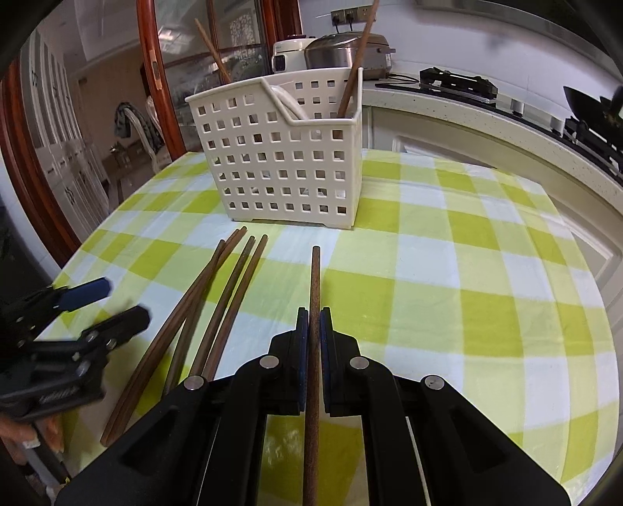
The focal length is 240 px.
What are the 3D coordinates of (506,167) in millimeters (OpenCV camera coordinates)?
(362, -170, 318)

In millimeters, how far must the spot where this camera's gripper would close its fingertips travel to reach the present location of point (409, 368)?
68

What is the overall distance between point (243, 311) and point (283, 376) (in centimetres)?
11.0

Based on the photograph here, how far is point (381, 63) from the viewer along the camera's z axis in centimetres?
64.8

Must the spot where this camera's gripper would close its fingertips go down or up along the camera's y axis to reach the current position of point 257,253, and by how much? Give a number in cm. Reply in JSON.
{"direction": "up", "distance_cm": 4.0}

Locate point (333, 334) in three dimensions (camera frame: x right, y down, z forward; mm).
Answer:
(8, 32, 98)

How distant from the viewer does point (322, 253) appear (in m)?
0.211

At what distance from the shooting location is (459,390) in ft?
0.373

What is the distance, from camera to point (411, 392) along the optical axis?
67 mm

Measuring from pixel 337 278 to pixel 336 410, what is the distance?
5.10 inches

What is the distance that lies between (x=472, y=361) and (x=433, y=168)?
11.53 inches

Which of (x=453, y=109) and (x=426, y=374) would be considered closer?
(x=426, y=374)

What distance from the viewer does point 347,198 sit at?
0.663 ft

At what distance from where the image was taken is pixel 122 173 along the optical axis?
3.478 metres

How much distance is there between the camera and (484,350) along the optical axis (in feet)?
0.420

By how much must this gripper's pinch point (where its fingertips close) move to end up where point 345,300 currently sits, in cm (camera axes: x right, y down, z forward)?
(2.3, -0.5, 4.5)

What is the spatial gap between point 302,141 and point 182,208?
0.225 m

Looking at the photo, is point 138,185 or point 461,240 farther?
point 138,185

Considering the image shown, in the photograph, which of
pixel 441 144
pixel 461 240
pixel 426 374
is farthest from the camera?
pixel 441 144

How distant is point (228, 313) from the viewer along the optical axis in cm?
17.0

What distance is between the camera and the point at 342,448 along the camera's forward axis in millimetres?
102

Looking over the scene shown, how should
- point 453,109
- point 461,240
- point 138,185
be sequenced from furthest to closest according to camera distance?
point 138,185
point 453,109
point 461,240

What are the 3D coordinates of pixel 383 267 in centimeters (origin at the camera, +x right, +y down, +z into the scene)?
(5.8, 0.8, 19.3)

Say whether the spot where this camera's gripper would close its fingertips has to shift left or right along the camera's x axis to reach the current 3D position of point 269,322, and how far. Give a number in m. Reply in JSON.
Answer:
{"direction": "left", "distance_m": 0.033}

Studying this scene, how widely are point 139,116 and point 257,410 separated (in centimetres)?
235.8

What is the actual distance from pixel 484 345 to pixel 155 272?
30.6 cm
